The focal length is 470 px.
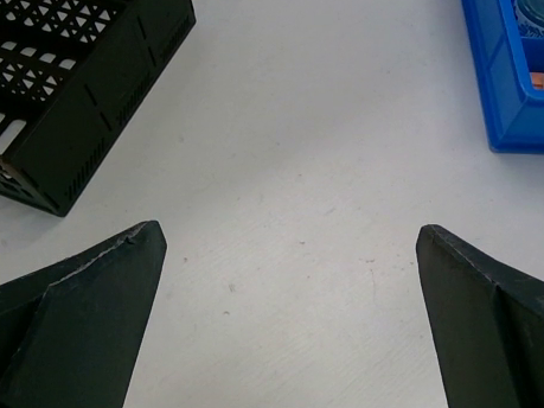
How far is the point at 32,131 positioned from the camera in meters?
0.33

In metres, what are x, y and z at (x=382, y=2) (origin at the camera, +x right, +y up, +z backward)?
(0.125, 0.229, -0.510)

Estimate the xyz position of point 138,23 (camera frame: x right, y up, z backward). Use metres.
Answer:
(-0.117, 0.158, -0.407)

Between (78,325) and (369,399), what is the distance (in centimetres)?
27.5

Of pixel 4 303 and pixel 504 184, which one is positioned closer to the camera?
pixel 4 303

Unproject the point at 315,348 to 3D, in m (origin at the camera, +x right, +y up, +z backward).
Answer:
(0.033, -0.106, -0.346)

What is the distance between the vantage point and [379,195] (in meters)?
0.40

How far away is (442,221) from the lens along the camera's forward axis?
38.7cm

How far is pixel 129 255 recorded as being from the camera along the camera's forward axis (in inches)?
5.05

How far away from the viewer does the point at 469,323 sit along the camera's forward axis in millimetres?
100

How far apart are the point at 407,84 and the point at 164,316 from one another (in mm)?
312

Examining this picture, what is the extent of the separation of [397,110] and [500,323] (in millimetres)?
383

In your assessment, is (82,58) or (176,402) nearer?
(176,402)

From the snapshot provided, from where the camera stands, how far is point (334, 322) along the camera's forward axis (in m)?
0.35

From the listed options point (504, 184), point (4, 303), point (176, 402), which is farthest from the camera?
point (504, 184)

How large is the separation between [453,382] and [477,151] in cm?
34.9

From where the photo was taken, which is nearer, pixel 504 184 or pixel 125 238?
pixel 125 238

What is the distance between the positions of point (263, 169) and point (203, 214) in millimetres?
67

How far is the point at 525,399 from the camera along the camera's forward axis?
7.5 centimetres

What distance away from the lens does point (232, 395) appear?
0.34 meters

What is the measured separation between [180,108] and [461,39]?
0.31 meters

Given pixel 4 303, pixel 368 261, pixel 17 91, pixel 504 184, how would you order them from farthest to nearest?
1. pixel 17 91
2. pixel 504 184
3. pixel 368 261
4. pixel 4 303

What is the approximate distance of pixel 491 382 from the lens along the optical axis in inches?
3.50
